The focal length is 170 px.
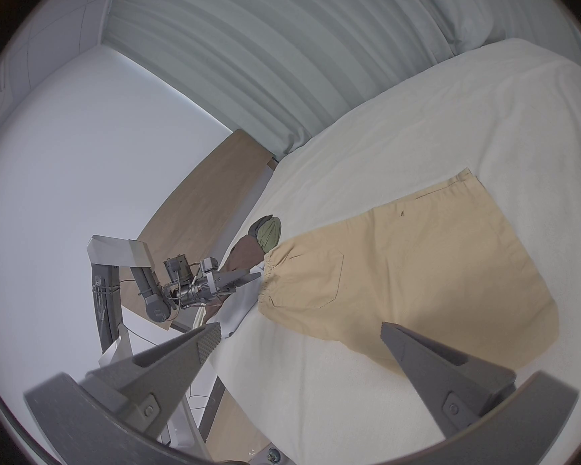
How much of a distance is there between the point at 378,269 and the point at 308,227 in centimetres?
28.1

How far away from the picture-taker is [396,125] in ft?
1.480

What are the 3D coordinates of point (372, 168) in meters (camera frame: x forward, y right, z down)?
(0.419, 0.217, -0.171)

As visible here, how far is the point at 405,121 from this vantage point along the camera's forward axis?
0.425 metres

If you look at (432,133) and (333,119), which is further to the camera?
(333,119)

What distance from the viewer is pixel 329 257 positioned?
32.7 cm

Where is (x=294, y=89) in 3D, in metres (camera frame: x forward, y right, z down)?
(0.981, 0.017, -0.973)

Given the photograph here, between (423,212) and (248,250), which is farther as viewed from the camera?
(248,250)

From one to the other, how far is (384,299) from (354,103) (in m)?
1.213

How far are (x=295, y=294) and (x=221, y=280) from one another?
6.17 inches

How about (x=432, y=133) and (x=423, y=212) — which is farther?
(x=432, y=133)

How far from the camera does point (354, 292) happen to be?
9.74 inches

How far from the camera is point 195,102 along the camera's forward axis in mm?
1149

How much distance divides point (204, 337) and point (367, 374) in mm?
216

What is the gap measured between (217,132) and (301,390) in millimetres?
1627

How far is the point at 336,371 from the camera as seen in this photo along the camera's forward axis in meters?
0.202

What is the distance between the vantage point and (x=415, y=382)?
50 millimetres

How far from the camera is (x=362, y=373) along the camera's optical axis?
0.176 meters

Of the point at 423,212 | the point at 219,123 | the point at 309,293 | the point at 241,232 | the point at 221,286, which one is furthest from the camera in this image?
the point at 219,123

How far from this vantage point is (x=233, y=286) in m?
0.369

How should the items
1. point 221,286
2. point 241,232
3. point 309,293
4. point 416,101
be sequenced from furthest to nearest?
1. point 241,232
2. point 416,101
3. point 221,286
4. point 309,293

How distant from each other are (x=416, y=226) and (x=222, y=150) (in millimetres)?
1363

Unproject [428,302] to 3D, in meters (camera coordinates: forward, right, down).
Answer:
(0.167, 0.170, 0.085)
